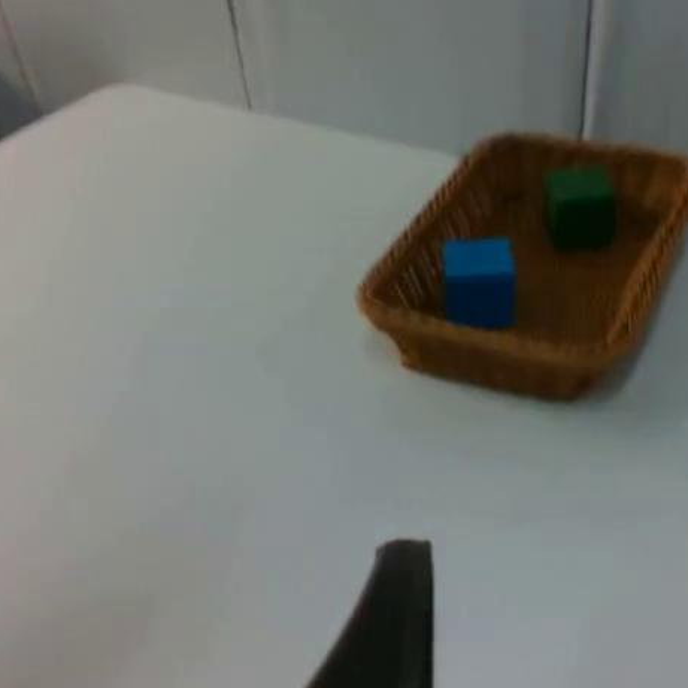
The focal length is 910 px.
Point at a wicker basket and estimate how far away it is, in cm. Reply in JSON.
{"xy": [585, 302], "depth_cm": 70.4}
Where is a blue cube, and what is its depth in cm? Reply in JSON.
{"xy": [479, 264], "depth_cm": 66.3}
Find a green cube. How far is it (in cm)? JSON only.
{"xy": [582, 197], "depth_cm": 73.0}
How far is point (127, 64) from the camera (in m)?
1.11
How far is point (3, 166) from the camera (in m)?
0.98
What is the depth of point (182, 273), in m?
0.80
